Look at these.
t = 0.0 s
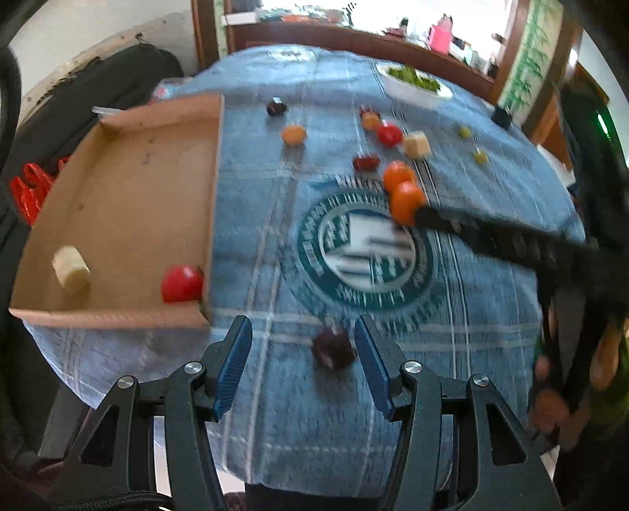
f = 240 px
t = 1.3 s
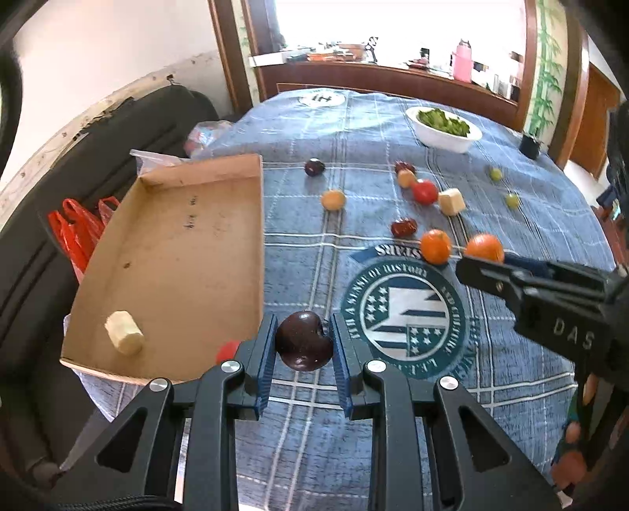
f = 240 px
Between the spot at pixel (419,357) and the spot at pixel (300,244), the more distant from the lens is the spot at pixel (300,244).
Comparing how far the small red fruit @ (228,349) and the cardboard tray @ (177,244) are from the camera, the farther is the cardboard tray.
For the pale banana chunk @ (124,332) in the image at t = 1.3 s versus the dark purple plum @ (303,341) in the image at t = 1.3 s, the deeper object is the pale banana chunk.
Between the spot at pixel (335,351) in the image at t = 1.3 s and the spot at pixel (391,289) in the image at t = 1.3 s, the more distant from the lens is the spot at pixel (391,289) in the image at t = 1.3 s.
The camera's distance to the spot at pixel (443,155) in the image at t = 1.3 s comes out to 336 mm.
